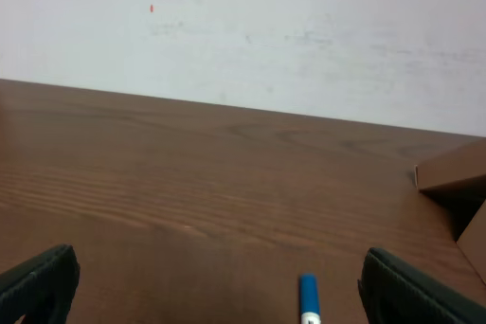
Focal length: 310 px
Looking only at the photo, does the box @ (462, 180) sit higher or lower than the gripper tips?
In the photo, the box @ (462, 180) appears higher than the gripper tips.

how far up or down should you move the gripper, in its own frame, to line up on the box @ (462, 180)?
The gripper's vertical error to the box @ (462, 180), expressed in its own frame, is 10.6 centimeters down.

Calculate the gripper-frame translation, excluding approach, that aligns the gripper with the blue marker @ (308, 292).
Along its own axes, the gripper should go toward the blue marker @ (308, 292) by 8.0 centimeters right and 15.3 centimeters down.

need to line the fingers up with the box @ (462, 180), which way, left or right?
Aligning the TCP with the box @ (462, 180) requires a shift to the right.

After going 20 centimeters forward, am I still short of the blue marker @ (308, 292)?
no

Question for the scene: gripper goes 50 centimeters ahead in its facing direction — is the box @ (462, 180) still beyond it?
no

